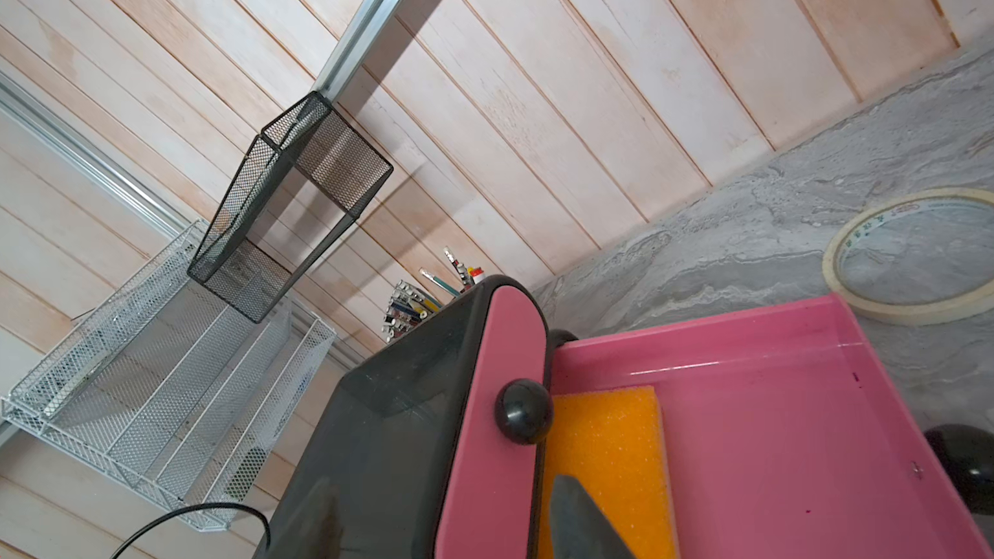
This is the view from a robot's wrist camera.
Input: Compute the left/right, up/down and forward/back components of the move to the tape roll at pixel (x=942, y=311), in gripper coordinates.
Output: Right 27.2 cm / down 4.5 cm / forward 14.2 cm.
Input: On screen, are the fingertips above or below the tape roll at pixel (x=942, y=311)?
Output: Below.
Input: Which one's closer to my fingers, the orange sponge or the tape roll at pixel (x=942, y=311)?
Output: The orange sponge.
